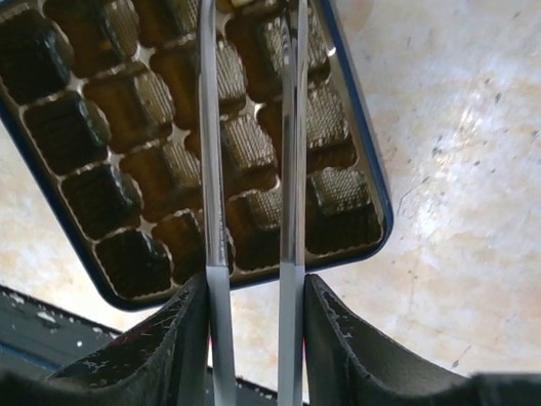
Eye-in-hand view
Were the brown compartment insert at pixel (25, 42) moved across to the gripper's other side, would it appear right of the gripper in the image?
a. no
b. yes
b
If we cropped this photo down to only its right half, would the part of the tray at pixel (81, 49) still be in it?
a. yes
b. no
b
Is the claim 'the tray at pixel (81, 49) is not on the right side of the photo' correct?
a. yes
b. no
a
